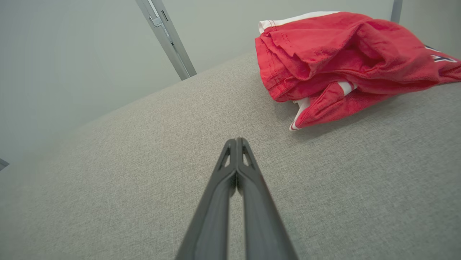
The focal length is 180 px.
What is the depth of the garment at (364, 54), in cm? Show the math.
Physical size ~ 15.3 cm
Opposite edges: (262, 79), (420, 41)
Apparent size = sqrt((420 - 262)**2 + (79 - 41)**2) = 163 px
Depth = focal length * physical size / apparent size = 180 * 15.3 / 163 = 16.9 cm
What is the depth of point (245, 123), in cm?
23.6
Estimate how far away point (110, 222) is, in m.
0.200
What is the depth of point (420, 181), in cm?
13.4
